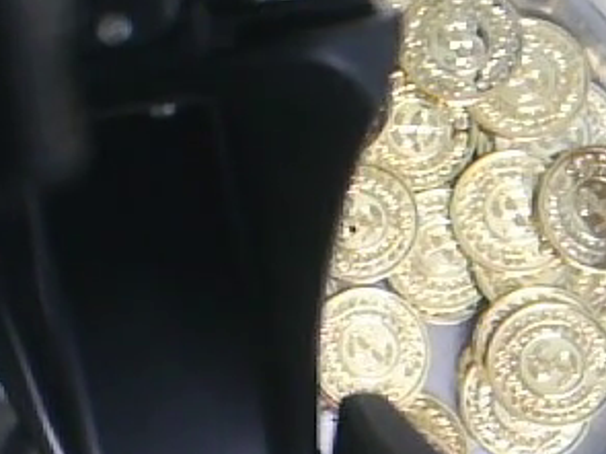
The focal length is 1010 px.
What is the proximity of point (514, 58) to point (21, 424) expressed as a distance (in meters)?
0.21

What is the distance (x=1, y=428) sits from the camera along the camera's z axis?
0.332ft

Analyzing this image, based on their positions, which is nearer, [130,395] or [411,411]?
[130,395]

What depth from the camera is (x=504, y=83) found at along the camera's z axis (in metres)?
0.29

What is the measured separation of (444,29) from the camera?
0.29 metres

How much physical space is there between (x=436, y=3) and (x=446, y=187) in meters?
0.05

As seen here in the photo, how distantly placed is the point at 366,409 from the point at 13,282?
4.5cm

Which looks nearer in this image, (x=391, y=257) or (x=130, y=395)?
(x=130, y=395)

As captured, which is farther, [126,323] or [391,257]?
[391,257]

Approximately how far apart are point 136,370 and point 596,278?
0.21 metres

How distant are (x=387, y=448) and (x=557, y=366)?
189 millimetres

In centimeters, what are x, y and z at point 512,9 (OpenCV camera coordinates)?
(5.7, -6.0, 28.8)

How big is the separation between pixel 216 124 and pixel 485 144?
0.701 ft

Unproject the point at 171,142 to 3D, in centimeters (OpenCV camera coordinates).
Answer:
(-1.1, -0.7, 8.3)

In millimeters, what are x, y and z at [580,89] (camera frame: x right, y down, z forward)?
(75, -38, 289)

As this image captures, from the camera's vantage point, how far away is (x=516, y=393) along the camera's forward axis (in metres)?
0.28

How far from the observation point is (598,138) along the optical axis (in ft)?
0.95

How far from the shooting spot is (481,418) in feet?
0.94

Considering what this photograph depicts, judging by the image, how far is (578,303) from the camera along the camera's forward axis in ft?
0.94

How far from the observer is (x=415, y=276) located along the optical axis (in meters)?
0.29

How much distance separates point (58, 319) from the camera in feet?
0.30
